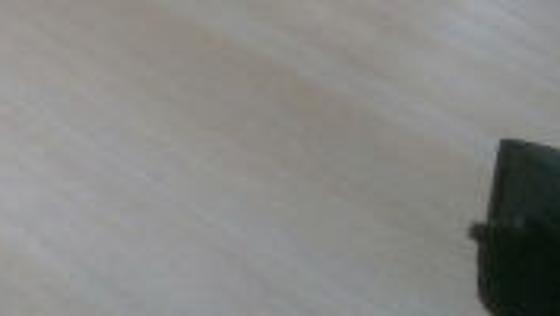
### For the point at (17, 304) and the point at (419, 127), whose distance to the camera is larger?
the point at (419, 127)

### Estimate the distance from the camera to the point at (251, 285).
around 15.8 centimetres

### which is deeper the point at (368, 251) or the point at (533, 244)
the point at (368, 251)

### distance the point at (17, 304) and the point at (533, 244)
around 10.8 centimetres

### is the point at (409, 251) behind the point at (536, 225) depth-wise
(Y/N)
Y

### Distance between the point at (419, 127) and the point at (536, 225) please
around 9.7 centimetres

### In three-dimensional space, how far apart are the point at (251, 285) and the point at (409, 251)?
around 3.8 centimetres

